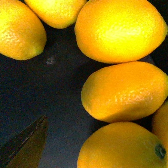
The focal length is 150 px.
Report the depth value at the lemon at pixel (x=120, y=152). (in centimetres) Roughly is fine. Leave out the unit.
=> 10
